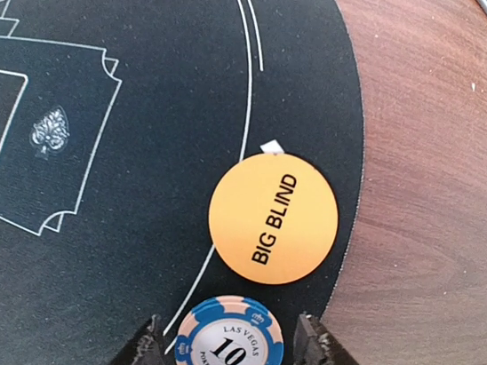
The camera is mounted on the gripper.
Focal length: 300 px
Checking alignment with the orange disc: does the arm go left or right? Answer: Relative to my fingers, the orange disc is on my right.
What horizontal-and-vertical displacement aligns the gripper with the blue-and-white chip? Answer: To face the blue-and-white chip head-on, the hand should translate 0.1cm left and 0.9cm down.
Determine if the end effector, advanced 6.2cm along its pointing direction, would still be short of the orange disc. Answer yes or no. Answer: no
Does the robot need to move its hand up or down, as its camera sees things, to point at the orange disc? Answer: In the camera picture, the jaws need to travel toward the orange disc by going up.
